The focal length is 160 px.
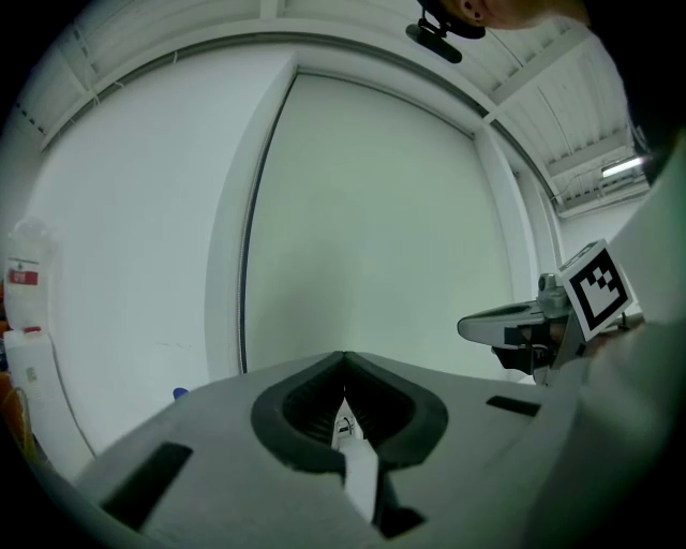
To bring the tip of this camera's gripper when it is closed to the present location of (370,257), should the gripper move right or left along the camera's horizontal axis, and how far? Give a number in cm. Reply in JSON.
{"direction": "right", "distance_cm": 8.8}

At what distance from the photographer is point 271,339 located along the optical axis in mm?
437

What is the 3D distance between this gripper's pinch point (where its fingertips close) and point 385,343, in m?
0.49

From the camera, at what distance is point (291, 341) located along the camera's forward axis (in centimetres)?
45.1

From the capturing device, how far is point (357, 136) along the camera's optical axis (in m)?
0.63

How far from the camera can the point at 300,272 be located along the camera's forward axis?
48.8 cm

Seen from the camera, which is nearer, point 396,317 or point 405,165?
point 396,317

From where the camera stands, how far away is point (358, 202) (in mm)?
578

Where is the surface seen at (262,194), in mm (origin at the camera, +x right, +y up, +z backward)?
(-275, 267, -488)

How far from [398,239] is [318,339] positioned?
45.9 cm

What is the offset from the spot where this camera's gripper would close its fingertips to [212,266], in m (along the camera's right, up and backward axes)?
(-0.310, 0.068, -0.207)

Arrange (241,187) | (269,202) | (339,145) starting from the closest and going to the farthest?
(241,187) → (269,202) → (339,145)

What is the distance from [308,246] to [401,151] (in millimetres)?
705

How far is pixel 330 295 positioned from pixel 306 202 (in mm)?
328

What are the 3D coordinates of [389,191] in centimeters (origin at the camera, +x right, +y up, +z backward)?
(19.8, 34.3, -62.7)

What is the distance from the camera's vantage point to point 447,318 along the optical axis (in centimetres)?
63.1

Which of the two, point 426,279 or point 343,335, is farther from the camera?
point 426,279

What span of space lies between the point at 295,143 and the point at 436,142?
3.059ft

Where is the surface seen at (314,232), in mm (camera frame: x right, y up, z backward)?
(-92, 133, -518)

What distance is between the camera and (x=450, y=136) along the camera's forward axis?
90.1 cm

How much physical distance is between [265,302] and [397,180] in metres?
0.72

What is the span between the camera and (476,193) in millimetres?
854

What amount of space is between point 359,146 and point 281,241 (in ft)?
1.86

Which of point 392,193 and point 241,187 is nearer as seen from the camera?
point 241,187

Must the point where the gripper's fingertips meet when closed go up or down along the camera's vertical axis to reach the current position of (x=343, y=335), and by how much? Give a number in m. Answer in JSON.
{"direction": "down", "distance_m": 0.147}

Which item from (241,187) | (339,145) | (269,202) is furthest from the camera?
(339,145)

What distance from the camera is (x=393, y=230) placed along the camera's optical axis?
1.974 feet
